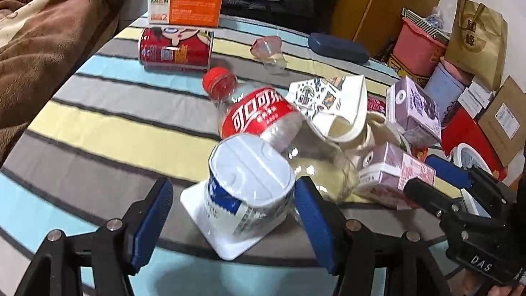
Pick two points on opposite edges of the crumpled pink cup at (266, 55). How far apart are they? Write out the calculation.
True span ~ 4.2 cm
Opposite edges: (253, 58), (282, 53)
Span in the image = sqrt((282 - 253)**2 + (58 - 53)**2) = 29 px
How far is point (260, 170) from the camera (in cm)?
11.4
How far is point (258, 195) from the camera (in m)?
0.103
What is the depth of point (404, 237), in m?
0.059
